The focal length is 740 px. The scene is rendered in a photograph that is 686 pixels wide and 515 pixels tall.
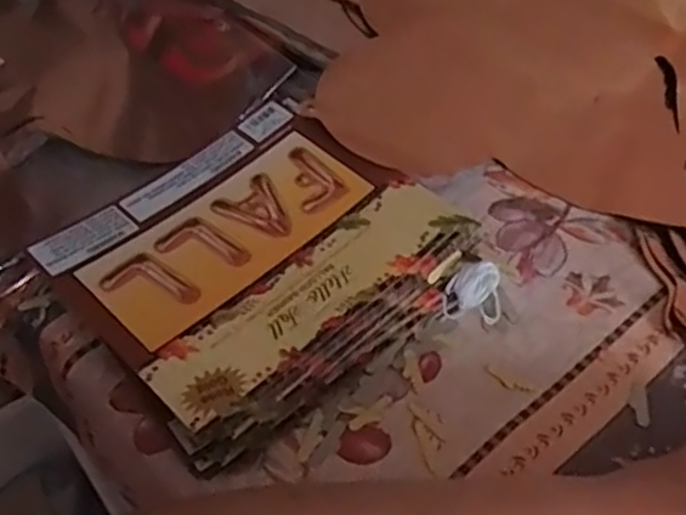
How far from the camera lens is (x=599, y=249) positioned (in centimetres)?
46.5

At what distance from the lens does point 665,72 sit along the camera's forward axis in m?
0.554

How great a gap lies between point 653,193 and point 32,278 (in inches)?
15.78

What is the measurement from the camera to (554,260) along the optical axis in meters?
0.460

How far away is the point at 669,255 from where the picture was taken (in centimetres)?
45.7

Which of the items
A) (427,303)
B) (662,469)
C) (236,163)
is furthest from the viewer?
(236,163)

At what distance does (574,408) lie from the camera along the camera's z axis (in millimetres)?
393

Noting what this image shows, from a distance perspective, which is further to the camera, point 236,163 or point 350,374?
point 236,163

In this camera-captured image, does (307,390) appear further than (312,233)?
No

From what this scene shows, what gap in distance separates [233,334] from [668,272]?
10.47 inches

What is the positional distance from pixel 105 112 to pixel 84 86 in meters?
0.031

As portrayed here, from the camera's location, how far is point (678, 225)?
18.65 inches

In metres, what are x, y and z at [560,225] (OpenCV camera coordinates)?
(0.141, -0.021, 0.478)

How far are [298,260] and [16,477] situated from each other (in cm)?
63.7

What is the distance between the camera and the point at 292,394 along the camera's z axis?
14.80 inches

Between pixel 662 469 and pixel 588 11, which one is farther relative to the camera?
pixel 588 11

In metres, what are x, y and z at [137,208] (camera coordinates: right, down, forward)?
(-0.125, -0.030, 0.447)

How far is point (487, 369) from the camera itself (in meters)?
0.407

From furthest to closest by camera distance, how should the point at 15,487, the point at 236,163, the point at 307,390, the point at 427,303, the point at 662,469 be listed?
the point at 15,487 > the point at 236,163 > the point at 427,303 > the point at 307,390 > the point at 662,469

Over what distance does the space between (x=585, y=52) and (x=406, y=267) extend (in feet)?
0.875

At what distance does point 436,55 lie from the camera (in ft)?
1.774

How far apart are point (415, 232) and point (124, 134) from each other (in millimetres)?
217

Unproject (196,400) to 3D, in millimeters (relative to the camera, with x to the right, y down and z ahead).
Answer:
(-72, 70, 361)
